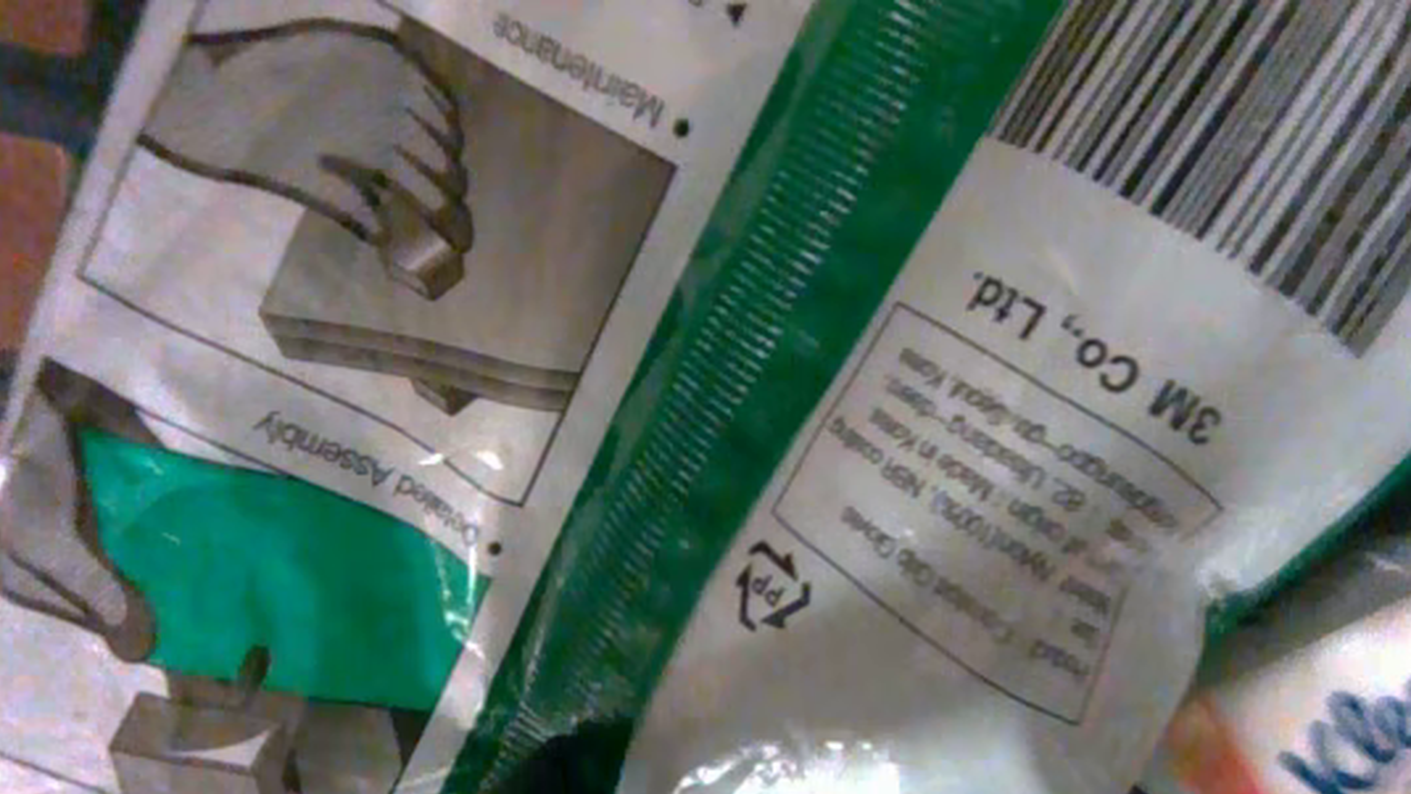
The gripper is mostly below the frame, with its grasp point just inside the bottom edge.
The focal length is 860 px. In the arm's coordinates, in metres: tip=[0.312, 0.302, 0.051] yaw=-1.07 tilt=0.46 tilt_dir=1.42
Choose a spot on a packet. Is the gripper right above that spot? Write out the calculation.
Packet: pixel (402, 188)
Going straight down, the gripper lands at: (810, 780)
Gap right in the image ≈ -0.038 m
Gap up in the image ≈ 0.063 m
Image right, in the arm's axes = (cos(yaw), sin(yaw)) = (cos(-1.07), sin(-1.07)) = (0.480, -0.877)
Image up, in the arm's axes = (-sin(yaw), cos(yaw)) = (0.877, 0.480)
Move = gap right × image right + gap up × image up = -0.038 × (0.480, -0.877) + 0.063 × (0.877, 0.480) = (0.037, 0.064) m
Target = tip + move = (0.312, 0.302) + (0.037, 0.064) = (0.349, 0.366) m
Length of the move = √(0.037² + 0.064²) = 0.074 m
Lined up (within 0.02 m)? 0.074 ≥ 0.02, so no
